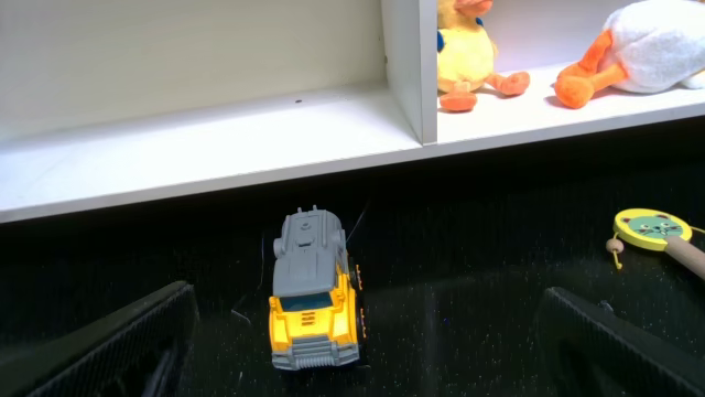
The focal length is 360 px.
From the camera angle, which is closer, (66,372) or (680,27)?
(66,372)

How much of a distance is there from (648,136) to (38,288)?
0.717m

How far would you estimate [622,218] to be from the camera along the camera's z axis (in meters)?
0.304

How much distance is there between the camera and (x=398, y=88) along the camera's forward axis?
1.211 feet

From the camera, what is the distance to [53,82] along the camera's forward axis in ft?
1.429

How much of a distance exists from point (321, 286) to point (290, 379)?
3.06 inches

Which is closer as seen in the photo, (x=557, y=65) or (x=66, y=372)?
(x=66, y=372)

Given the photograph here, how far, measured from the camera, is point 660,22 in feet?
0.953

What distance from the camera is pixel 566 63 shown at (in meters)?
0.422

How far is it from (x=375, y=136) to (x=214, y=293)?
201 millimetres

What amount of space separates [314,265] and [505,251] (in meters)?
0.181

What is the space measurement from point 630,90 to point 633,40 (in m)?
0.044

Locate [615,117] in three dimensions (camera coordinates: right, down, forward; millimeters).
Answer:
(220, -67, 288)

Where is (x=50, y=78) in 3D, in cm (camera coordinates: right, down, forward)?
(-36.1, -14.8, 43.3)

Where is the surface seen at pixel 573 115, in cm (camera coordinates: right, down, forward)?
(19.3, -7.1, 29.9)

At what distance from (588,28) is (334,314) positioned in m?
0.435

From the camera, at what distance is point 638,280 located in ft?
0.885

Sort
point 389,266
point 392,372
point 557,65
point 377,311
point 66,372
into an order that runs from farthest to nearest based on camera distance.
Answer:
point 557,65
point 389,266
point 377,311
point 392,372
point 66,372

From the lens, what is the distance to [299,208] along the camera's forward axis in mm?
417

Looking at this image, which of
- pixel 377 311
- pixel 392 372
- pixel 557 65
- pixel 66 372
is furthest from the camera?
pixel 557 65

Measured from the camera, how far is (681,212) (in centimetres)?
32.5

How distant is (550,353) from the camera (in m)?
0.091

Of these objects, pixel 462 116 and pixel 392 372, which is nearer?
pixel 392 372
